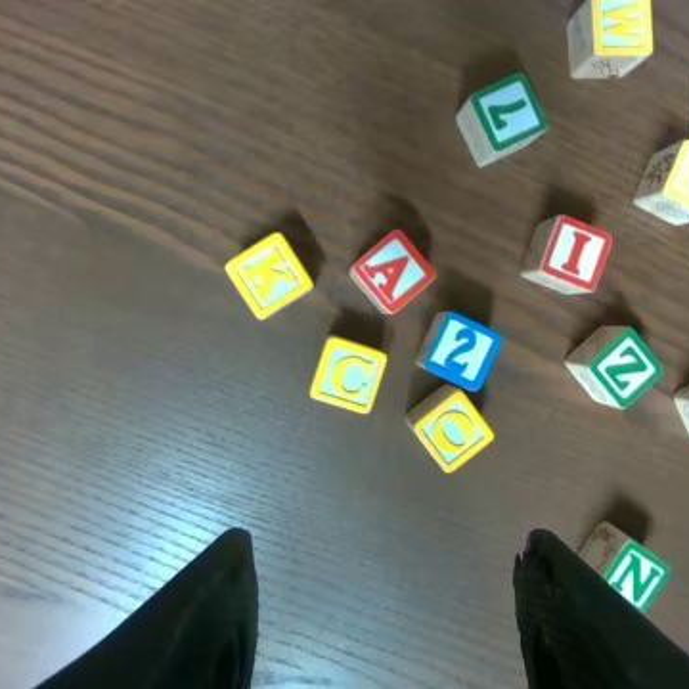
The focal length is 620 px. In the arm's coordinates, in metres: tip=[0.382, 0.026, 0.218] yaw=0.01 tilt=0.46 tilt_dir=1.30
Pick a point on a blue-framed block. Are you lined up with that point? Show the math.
Blue-framed block: pixel (450, 372)
Spot straight below the gripper: (320, 404)
Error right in the picture ≈ 0.060 m
Error up in the picture ≈ 0.018 m
Picture right, in the arm's axes = (cos(yaw), sin(yaw)) = (cos(0.01), sin(0.01)) = (1.000, 0.010)
Picture up, in the arm's axes = (-sin(yaw), cos(yaw)) = (-0.010, 1.000)
Move = error right * picture right + error up * picture up = 0.060 * (1.000, 0.010) + 0.018 * (-0.010, 1.000) = (0.060, 0.019) m
Target = tip + move = (0.382, 0.026) + (0.060, 0.019) = (0.442, 0.045) m
Distance to move = sqrt(0.060^2 + 0.019^2) = 0.063 m
Lined up (within 0.02 m)? 0.063 >= 0.02, so no
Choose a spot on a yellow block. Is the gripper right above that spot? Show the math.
Yellow block: pixel (268, 276)
Spot straight below the gripper: (320, 404)
Error right in the picture ≈ -0.025 m
Error up in the picture ≈ 0.062 m
Picture right, in the arm's axes = (cos(yaw), sin(yaw)) = (cos(0.01), sin(0.01)) = (1.000, 0.010)
Picture up, in the arm's axes = (-sin(yaw), cos(yaw)) = (-0.010, 1.000)
Move = error right * picture right + error up * picture up = -0.025 * (1.000, 0.010) + 0.062 * (-0.010, 1.000) = (-0.026, 0.062) m
Target = tip + move = (0.382, 0.026) + (-0.026, 0.062) = (0.356, 0.088) m
Distance to move = sqrt((-0.026)^2 + 0.062^2) = 0.067 m
Lined up (within 0.02 m)? 0.067 >= 0.02, so no
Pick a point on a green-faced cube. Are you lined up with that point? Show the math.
Green-faced cube: pixel (502, 123)
Spot straight below the gripper: (320, 404)
Error right in the picture ≈ 0.083 m
Error up in the picture ≈ 0.136 m
Picture right, in the arm's axes = (cos(yaw), sin(yaw)) = (cos(0.01), sin(0.01)) = (1.000, 0.010)
Picture up, in the arm's axes = (-sin(yaw), cos(yaw)) = (-0.010, 1.000)
Move = error right * picture right + error up * picture up = 0.083 * (1.000, 0.010) + 0.136 * (-0.010, 1.000) = (0.082, 0.137) m
Target = tip + move = (0.382, 0.026) + (0.082, 0.137) = (0.464, 0.163) m
Distance to move = sqrt(0.082^2 + 0.137^2) = 0.160 m
Lined up (within 0.02 m)? 0.160 >= 0.02, so no
